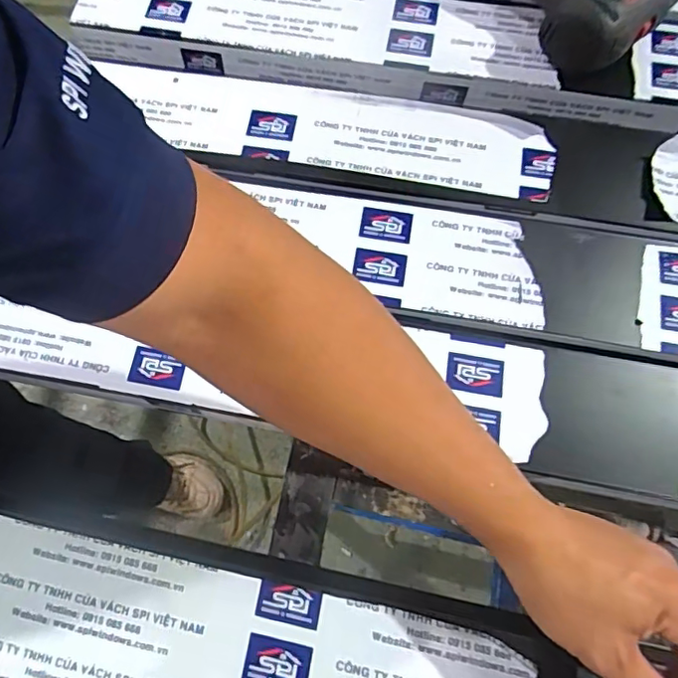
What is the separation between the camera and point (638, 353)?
465 millimetres

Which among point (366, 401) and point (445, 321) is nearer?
point (366, 401)

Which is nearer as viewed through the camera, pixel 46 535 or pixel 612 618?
pixel 612 618

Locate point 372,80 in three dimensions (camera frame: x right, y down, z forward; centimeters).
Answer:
(3.2, -26.3, 55.7)

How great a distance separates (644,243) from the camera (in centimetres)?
48.6

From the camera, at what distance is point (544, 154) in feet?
1.678

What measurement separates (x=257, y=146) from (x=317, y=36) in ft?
0.467

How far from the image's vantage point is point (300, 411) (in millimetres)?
292

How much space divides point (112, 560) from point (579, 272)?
0.428 metres

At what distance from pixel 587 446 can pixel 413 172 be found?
0.267m

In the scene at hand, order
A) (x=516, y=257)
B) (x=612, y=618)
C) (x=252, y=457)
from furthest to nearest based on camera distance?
1. (x=252, y=457)
2. (x=516, y=257)
3. (x=612, y=618)

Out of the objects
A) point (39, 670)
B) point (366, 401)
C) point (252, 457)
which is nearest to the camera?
point (366, 401)

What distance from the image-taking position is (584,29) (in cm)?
50.1

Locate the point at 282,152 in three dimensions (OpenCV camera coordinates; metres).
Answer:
(-0.053, -0.172, 0.501)

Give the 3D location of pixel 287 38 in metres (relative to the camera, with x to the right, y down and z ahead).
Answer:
(-0.053, -0.303, 0.543)

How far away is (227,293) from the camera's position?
25.3cm

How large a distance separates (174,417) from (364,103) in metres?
0.985

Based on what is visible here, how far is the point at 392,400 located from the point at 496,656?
0.218 metres

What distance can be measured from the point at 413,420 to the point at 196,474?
41.23 inches

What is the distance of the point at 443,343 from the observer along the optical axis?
0.455m

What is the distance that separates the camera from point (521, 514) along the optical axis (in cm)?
32.2

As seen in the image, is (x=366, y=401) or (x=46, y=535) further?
(x=46, y=535)

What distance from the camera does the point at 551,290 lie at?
0.471 meters
